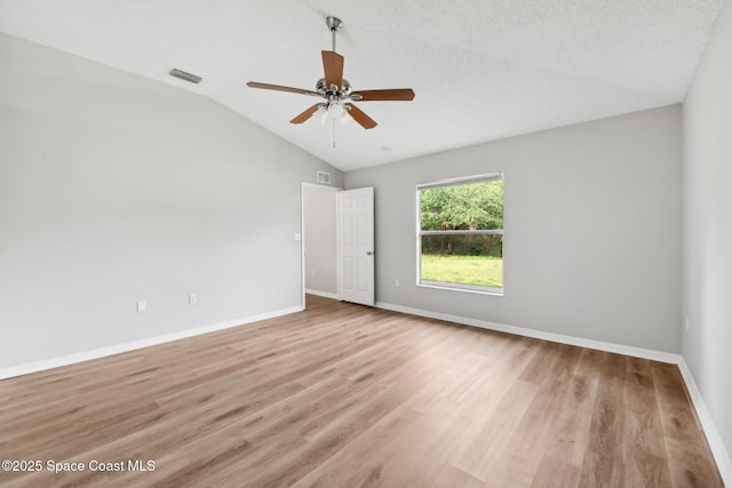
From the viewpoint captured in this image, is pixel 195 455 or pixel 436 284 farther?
pixel 436 284

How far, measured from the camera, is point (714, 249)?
6.12 feet

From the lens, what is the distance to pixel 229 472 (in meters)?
1.59

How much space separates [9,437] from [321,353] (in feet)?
7.32

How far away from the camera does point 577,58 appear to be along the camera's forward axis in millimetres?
2389

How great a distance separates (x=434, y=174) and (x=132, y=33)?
12.5 ft

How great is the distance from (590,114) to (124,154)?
5107mm

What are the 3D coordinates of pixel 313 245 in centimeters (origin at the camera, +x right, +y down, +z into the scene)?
(-120, 3, 697)

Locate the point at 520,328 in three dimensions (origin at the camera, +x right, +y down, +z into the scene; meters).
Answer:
(1.96, 1.07, 3.82)

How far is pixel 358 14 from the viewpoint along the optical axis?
238 cm

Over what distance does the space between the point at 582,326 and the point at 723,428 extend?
1809 millimetres

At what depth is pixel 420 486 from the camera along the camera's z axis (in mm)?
1488

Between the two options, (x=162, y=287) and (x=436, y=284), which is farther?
(x=436, y=284)

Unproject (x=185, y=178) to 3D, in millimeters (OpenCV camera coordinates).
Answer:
(-2316, -838, 3893)

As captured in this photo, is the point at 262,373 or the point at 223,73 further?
the point at 223,73

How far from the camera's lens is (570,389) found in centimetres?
245

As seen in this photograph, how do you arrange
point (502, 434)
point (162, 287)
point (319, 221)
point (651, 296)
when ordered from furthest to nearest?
point (319, 221)
point (162, 287)
point (651, 296)
point (502, 434)

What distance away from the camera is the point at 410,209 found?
495cm

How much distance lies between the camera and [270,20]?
2641 millimetres

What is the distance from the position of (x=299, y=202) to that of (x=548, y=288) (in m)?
3.84

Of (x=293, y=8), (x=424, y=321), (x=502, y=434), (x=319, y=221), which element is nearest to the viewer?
(x=502, y=434)

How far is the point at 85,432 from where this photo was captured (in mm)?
1959

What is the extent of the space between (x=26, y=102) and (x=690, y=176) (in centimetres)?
600
